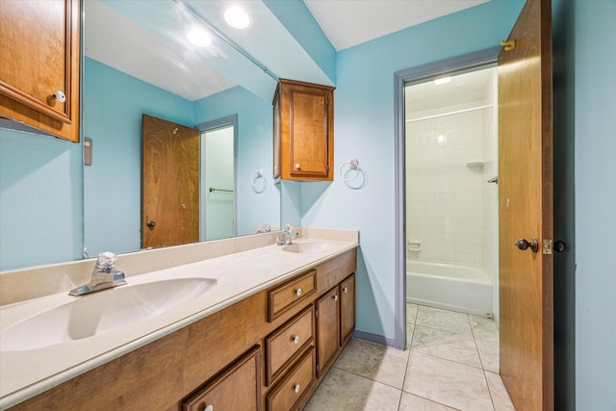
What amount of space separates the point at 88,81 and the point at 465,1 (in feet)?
7.02

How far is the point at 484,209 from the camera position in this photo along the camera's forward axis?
282 cm

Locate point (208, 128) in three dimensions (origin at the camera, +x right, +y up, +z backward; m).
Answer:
(-0.57, 0.44, -1.36)

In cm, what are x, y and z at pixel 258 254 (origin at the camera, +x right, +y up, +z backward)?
(-30, -30, -142)

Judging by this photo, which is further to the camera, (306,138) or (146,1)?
(306,138)

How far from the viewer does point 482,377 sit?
1.48 meters

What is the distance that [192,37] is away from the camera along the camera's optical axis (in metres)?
1.26

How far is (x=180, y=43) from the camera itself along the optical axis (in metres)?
1.22

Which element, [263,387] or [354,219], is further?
[354,219]

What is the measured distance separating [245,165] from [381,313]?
1538 millimetres

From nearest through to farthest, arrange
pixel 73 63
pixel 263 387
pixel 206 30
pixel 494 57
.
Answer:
pixel 73 63 < pixel 263 387 < pixel 206 30 < pixel 494 57

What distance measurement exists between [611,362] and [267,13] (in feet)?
6.38

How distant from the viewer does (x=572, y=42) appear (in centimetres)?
93

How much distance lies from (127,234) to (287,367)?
91cm

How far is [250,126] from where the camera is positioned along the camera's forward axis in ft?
5.47

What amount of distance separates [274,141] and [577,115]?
5.32 ft

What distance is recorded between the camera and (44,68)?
604 millimetres

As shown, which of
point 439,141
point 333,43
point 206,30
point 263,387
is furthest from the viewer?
point 439,141

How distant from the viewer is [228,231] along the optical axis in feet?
4.88

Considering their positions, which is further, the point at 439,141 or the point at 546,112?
the point at 439,141

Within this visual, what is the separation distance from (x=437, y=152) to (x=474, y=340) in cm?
223

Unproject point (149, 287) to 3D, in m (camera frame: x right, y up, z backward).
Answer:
(-0.59, -0.31, -0.88)

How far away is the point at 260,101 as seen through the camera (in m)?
1.74
